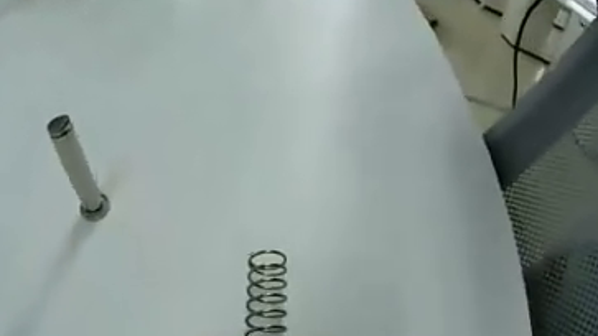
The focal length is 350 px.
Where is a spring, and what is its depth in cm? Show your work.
Position in the image: (267, 266)
Opposite edges: (245, 316), (285, 317)
Size in pixels = sqrt((285 - 245)^2 + (317 - 316)^2) = 40 px
True size ≈ 1.7 cm
Distance from the camera = focal length * true size / size in pixels = 350 * 1.7 / 40 = 14.9 cm
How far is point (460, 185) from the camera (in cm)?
20.1
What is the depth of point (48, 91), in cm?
24.3
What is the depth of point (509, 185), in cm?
22.5
